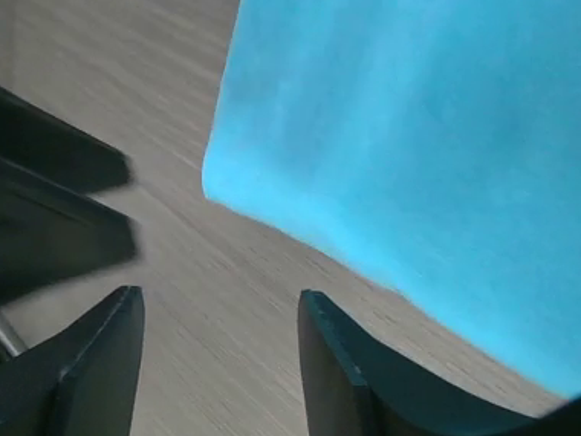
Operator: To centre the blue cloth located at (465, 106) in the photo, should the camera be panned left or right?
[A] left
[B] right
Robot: [B]
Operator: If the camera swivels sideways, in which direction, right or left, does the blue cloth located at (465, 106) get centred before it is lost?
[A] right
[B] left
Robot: [A]
